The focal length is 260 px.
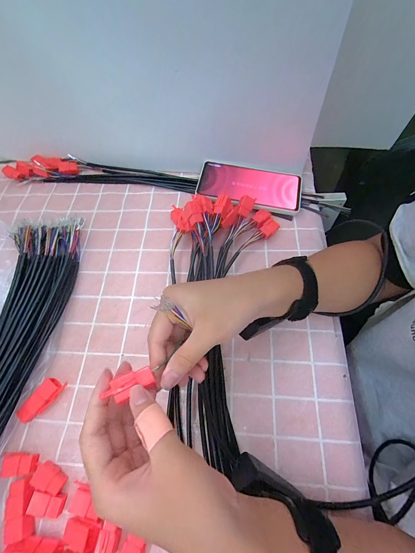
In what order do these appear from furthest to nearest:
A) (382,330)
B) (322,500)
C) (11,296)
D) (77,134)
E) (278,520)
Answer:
1. (77,134)
2. (11,296)
3. (382,330)
4. (322,500)
5. (278,520)

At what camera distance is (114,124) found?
460mm

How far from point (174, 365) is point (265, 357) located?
0.506ft

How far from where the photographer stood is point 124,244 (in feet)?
1.328

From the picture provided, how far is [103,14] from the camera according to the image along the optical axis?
0.988ft

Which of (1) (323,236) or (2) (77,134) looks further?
(2) (77,134)

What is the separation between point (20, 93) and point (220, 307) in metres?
0.512

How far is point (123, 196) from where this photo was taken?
44.9 cm

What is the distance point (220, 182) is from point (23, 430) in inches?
16.66

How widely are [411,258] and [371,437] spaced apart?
267 millimetres

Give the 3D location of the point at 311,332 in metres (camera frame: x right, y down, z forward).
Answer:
(0.132, 0.072, 0.325)

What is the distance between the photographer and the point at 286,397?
295mm

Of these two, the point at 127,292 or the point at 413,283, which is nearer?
the point at 413,283

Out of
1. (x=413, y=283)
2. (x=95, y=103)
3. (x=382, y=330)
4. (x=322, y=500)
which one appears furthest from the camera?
(x=95, y=103)

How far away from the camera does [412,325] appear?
10.17 inches

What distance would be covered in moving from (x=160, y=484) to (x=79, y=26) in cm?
49.5

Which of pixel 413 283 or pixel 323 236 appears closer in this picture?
pixel 413 283

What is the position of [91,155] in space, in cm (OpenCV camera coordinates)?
(-23.6, -24.7, 52.4)

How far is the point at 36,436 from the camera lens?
0.968 ft

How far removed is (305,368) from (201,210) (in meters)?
0.241

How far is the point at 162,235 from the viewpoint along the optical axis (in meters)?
0.409

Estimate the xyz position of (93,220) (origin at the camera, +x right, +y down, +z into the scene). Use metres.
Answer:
(-0.191, -0.094, 0.430)

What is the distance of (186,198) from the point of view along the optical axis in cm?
44.3
